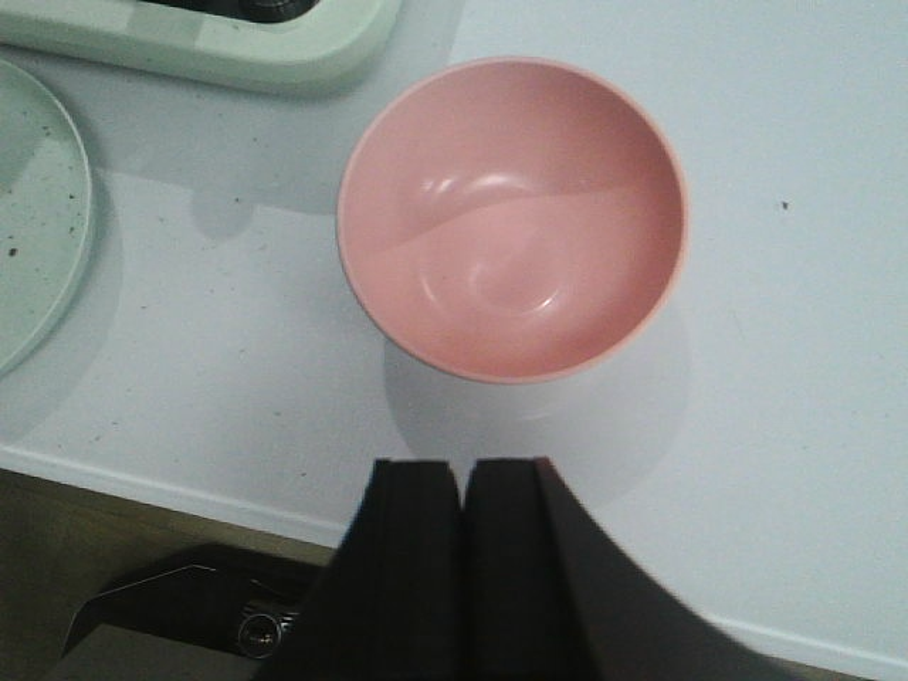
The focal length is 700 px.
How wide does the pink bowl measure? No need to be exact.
About 5 in across.
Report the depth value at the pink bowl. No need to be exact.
The depth is 13 in.
